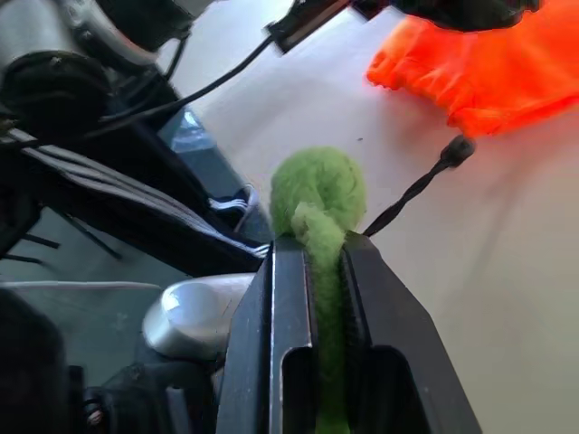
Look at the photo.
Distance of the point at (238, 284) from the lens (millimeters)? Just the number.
426
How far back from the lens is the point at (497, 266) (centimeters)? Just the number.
15.0
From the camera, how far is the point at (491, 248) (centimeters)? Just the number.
15.4
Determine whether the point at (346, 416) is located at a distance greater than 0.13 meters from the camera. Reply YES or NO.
NO
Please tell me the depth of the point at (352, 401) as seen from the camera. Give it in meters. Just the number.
0.067
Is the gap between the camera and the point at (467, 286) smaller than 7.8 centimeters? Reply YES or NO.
NO
